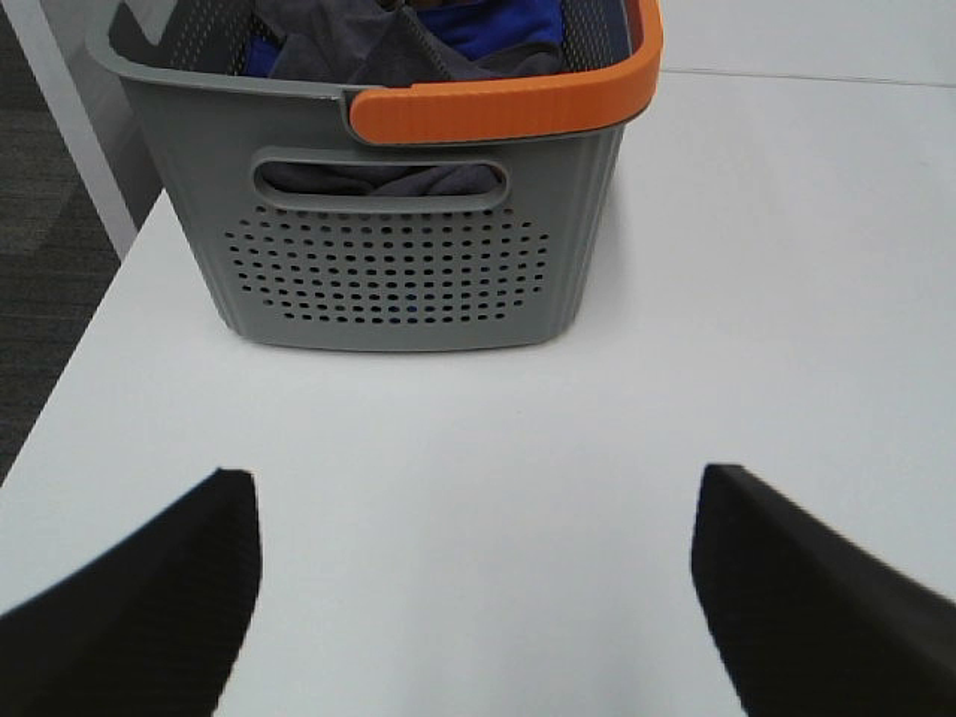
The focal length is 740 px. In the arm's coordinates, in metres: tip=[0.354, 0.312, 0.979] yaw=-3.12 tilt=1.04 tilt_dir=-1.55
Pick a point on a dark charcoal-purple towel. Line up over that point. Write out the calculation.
Dark charcoal-purple towel: pixel (381, 54)
Going straight down, the gripper lands: below the picture
Offset right in the picture ≈ -0.056 m
Offset up in the picture ≈ 0.391 m
Picture right, in the arm's axes = (cos(yaw), sin(yaw)) = (cos(-3.12), sin(-3.12)) = (-1.000, -0.022)
Picture up, in the arm's axes = (-sin(yaw), cos(yaw)) = (0.022, -1.000)
Move = offset right · picture right + offset up · picture up = -0.056 · (-1.000, -0.022) + 0.391 · (0.022, -1.000) = (0.065, -0.390) m
Target = tip + move = (0.354, 0.312) + (0.065, -0.390) = (0.419, -0.078) m
Distance to move = √(0.065² + (-0.390)²) = 0.395 m
Lined up to begin with (within 0.02 m)? 0.395 ≥ 0.02, so no
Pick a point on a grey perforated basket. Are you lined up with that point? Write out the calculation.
Grey perforated basket: pixel (396, 269)
Going straight down, the gripper lands: below the picture
Offset right in the picture ≈ -0.037 m
Offset up in the picture ≈ 0.221 m
Picture right, in the arm's axes = (cos(yaw), sin(yaw)) = (cos(-3.12), sin(-3.12)) = (-1.000, -0.022)
Picture up, in the arm's axes = (-sin(yaw), cos(yaw)) = (0.022, -1.000)
Move = offset right · picture right + offset up · picture up = -0.037 · (-1.000, -0.022) + 0.221 · (0.022, -1.000) = (0.042, -0.220) m
Target = tip + move = (0.354, 0.312) + (0.042, -0.220) = (0.396, 0.092) m
Distance to move = √(0.042² + (-0.220)²) = 0.224 m
Lined up (within 0.02 m)? 0.224 ≥ 0.02, so no
